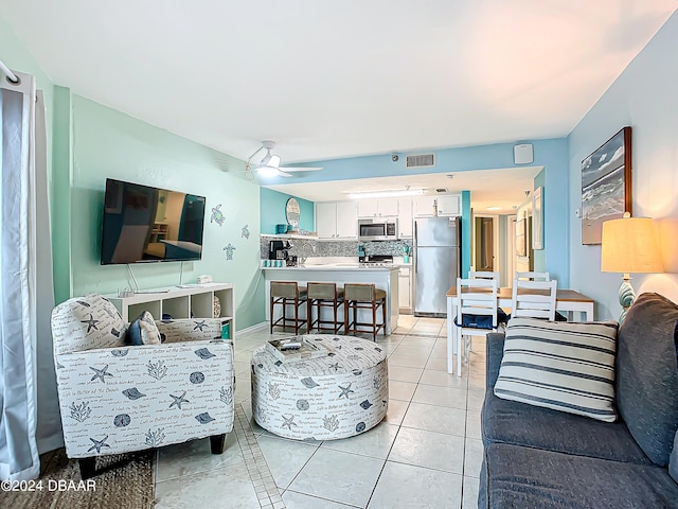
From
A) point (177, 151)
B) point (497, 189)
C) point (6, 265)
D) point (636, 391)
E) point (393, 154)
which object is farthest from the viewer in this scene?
point (497, 189)

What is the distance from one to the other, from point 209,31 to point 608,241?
8.67ft

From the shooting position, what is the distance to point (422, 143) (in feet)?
14.9

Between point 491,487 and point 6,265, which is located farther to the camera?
point 6,265

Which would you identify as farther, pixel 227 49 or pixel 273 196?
pixel 273 196

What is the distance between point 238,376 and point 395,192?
3.90 metres

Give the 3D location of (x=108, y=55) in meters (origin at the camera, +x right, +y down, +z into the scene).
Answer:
(-1.50, -1.30, 2.49)

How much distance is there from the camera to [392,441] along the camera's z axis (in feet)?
7.61

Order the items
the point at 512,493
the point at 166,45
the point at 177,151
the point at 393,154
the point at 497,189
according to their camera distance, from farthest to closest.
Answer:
the point at 497,189 > the point at 393,154 > the point at 177,151 > the point at 166,45 > the point at 512,493

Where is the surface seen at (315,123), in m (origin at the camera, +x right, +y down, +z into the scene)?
(-0.23, -1.29, 3.76)

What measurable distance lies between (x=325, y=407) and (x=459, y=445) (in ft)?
2.70

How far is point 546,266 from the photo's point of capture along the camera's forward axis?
445 cm

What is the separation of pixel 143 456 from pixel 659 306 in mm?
2649

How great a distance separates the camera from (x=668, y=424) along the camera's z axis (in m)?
1.31

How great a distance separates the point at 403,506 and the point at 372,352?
3.49 feet

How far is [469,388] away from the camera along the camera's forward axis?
3201 mm

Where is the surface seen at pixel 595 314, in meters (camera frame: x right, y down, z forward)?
(2.21, 0.52, 3.29)

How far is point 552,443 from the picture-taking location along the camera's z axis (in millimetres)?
1463

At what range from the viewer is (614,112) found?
2.86 m

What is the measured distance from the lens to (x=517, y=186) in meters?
5.73

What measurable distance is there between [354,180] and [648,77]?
3397mm

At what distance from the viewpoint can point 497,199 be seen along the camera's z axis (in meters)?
7.36
